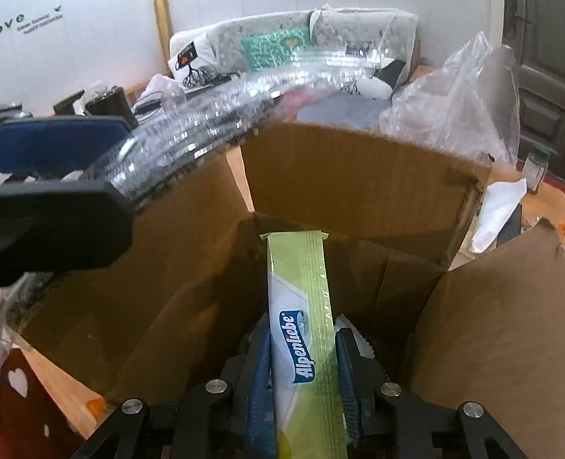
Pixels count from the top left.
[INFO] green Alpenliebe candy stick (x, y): (306,350)
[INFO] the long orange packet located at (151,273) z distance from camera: No long orange packet in view.
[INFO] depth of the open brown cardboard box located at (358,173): 0.136 m.
